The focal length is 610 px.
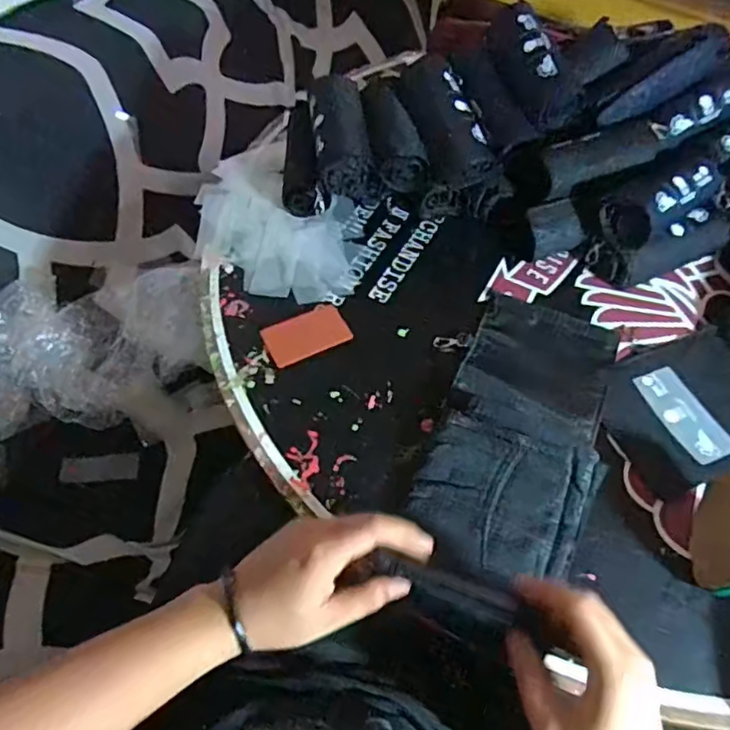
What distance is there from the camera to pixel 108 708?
376mm

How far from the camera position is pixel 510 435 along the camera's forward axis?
54.1 cm

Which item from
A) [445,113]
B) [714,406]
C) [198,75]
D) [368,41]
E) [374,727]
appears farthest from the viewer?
[368,41]

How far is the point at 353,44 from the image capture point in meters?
1.269

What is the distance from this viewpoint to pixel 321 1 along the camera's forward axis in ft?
4.152

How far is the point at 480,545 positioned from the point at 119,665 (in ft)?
0.915

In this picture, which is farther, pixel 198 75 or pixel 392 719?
pixel 198 75

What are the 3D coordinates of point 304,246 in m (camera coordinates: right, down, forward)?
(-0.070, -0.139, 0.710)

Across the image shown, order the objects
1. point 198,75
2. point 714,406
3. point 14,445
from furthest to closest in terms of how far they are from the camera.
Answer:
point 198,75 → point 14,445 → point 714,406

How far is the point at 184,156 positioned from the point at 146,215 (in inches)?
5.67

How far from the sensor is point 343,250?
0.710 meters

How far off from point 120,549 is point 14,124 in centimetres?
67.8

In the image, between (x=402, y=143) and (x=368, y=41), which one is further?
(x=368, y=41)

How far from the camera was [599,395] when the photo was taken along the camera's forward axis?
1.975 ft

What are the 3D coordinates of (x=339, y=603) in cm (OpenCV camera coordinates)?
(-1.8, 16.7, 42.5)

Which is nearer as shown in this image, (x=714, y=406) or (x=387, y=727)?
(x=387, y=727)

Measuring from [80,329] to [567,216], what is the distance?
25.10 inches

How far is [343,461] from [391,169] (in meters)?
0.344

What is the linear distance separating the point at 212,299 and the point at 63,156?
0.525 metres

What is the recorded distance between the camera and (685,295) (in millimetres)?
681

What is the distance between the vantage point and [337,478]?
0.545 meters

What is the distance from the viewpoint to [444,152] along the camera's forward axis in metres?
0.684

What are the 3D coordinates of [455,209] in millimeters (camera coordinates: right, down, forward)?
(106, -183, 715)
